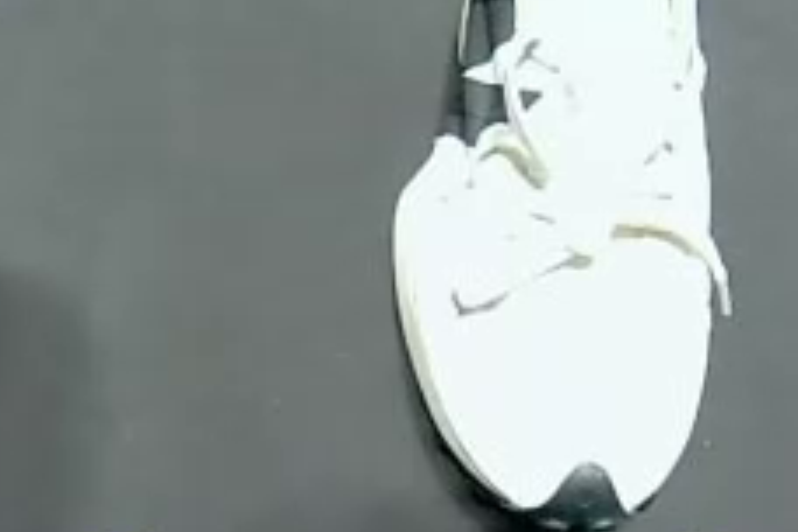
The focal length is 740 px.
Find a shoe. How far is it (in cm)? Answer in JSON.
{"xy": [558, 274], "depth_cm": 21.6}
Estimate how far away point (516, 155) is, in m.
0.23
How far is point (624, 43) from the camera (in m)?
0.23
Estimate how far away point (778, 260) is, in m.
0.29
